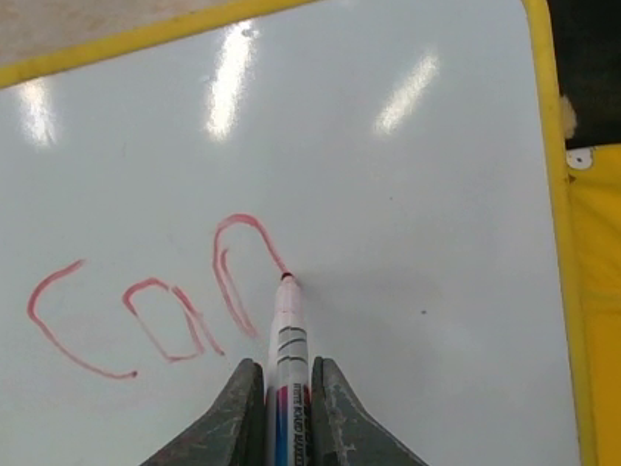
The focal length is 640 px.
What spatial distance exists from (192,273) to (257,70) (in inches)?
2.57

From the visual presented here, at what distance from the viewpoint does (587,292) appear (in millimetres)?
323

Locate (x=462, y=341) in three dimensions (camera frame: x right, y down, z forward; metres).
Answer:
(0.049, 0.035, 0.206)

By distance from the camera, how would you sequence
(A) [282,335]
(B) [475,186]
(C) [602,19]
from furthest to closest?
(C) [602,19] → (B) [475,186] → (A) [282,335]

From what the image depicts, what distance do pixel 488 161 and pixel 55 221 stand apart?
133 millimetres

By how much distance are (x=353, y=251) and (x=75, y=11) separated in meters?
0.581

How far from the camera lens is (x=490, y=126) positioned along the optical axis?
0.186m

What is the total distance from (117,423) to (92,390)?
0.050 ft

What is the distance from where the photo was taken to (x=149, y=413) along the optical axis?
0.217 m

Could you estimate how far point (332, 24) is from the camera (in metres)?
0.179

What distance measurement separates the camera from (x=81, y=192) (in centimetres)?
19.5

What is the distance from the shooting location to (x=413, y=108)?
0.185 meters

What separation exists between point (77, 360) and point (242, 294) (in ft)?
0.204

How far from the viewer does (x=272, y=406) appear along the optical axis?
4.95 inches

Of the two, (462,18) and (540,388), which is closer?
(462,18)

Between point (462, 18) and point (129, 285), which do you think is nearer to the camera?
point (462, 18)

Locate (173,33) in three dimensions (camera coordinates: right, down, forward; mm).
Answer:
(-38, -55, 181)

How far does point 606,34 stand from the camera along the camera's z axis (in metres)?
0.325

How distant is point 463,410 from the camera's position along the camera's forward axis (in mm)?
213

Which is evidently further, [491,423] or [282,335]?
[491,423]

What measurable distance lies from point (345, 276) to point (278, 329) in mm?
40

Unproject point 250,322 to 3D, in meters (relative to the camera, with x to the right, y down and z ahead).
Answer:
(-0.020, 0.029, 0.206)

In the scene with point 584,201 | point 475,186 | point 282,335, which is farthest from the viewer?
point 584,201
